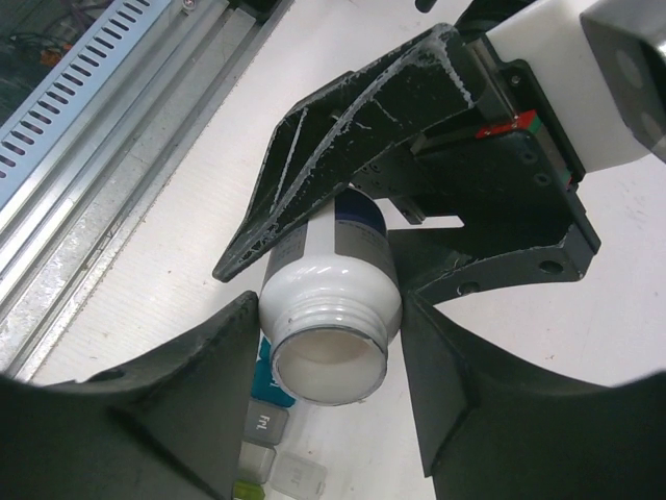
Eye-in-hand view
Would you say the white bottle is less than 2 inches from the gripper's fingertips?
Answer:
Yes.
